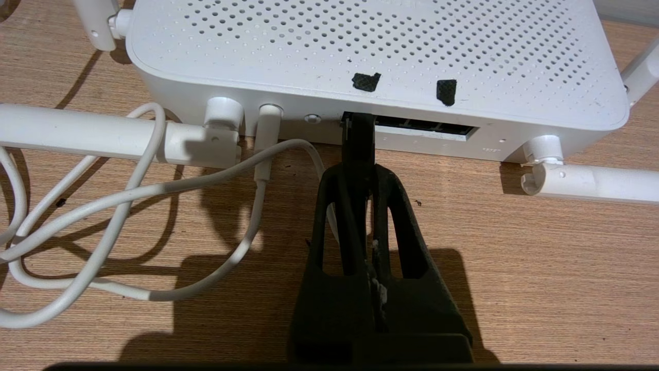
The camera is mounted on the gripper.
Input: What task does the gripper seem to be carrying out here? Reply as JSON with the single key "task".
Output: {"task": "working at a port on the back of a router, possibly plugging in or removing a connector"}
Input: For this image, is the camera closer to the spot at x=533, y=18 or not, when compared with the spot at x=36, y=278? (yes/no)
Output: no
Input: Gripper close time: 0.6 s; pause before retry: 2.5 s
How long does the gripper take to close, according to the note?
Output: The gripper takes 0.6 s to close.
Input: From where the camera is, is the spot at x=94, y=60 the more distant one compared to the router at x=361, y=56? (yes/no)
Output: yes
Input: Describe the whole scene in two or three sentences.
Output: A white router with several antennas and a perforated casing sits on a wood-grain surface. A white cable is plugged into its back and loops across the left side of the view. A black gripper reaches up from the bottom, with its tip at the row of ports.
Input: dist the router at x=361, y=56 to the spot at x=201, y=115, in cm?
Output: 6.5
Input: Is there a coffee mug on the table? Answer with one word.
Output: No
Input: distance camera the spot at x=89, y=303
Measure in cm.
Output: 11.5
